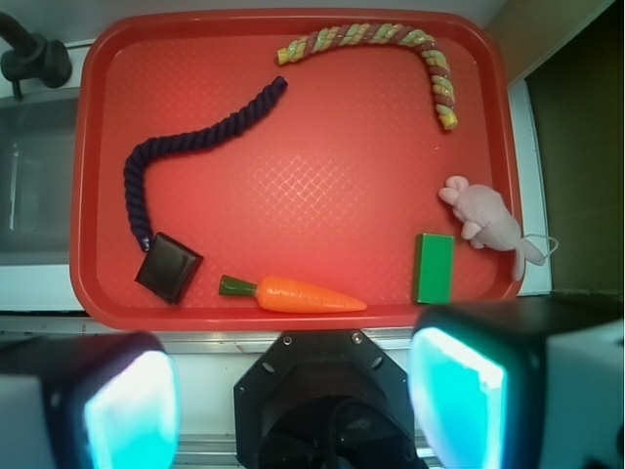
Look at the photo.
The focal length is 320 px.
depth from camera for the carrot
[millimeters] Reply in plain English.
Maybe 262 mm.
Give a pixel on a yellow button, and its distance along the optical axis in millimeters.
There isn't a yellow button in this view.
